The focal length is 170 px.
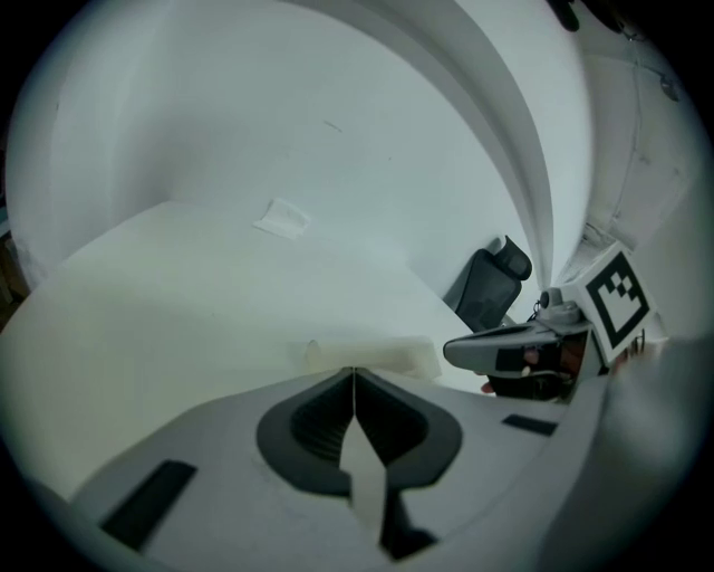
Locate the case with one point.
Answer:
(374, 355)

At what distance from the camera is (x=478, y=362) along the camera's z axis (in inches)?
4.84

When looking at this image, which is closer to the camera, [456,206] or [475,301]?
[456,206]

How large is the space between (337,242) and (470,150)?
0.596 m

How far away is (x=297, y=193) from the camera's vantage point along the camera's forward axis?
1.263 feet

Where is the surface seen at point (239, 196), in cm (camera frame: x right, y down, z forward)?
(-28.8, -22.0, 33.5)

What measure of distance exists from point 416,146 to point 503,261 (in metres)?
0.832

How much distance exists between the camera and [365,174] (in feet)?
1.351

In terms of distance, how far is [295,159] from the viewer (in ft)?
1.097

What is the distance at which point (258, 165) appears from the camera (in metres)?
0.313

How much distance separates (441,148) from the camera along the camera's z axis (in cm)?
41.6

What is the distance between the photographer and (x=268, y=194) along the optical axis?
361mm

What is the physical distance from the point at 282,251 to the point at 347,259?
0.531ft

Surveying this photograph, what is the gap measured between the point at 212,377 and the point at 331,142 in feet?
1.602

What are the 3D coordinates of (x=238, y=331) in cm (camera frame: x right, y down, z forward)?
(-11.8, 4.5, 14.4)

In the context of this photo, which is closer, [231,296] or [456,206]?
[231,296]

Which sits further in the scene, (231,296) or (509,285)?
(509,285)

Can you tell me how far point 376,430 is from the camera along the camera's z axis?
76 millimetres
